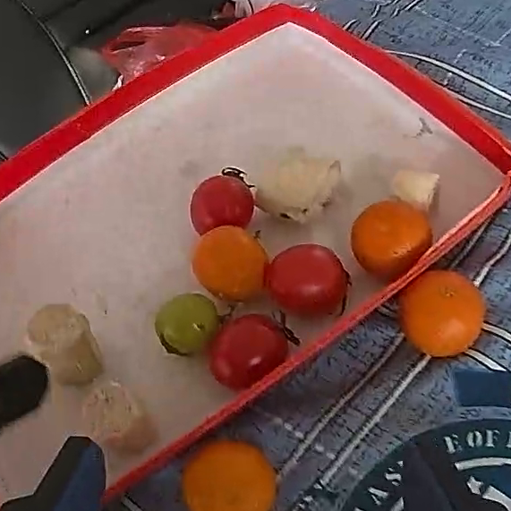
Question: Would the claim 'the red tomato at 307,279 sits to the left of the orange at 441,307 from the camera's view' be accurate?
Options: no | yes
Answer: yes

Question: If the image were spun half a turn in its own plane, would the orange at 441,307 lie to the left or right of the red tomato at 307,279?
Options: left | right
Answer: left

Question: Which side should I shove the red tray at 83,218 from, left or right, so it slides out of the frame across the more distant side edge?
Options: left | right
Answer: left

